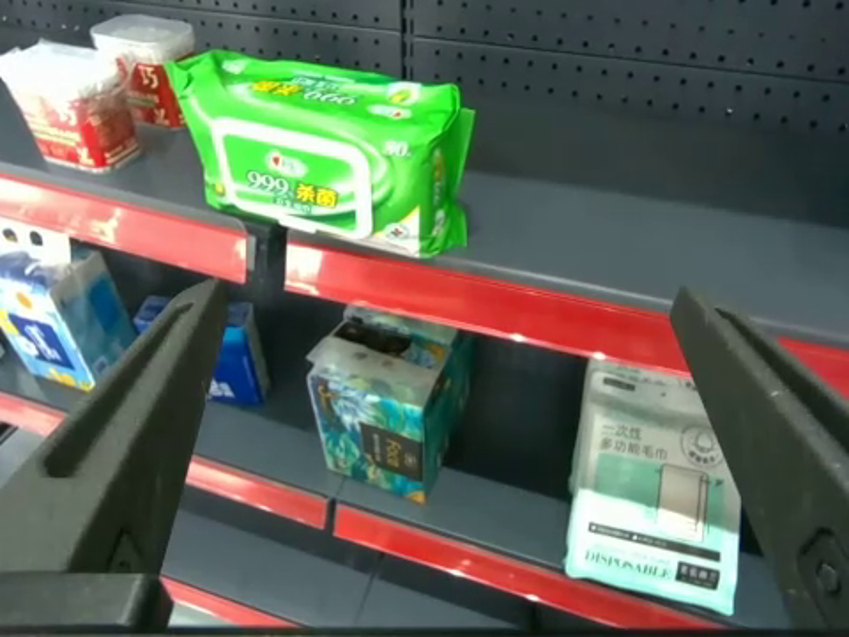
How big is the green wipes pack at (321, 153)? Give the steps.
Actual size: about 18.4 cm
Edge pixels: (192, 133), (461, 175)
Apparent size = sqrt((461 - 192)^2 + (175 - 133)^2) = 272 px
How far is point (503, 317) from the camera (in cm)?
40.5
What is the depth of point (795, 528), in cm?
9.2
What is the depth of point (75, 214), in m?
0.491
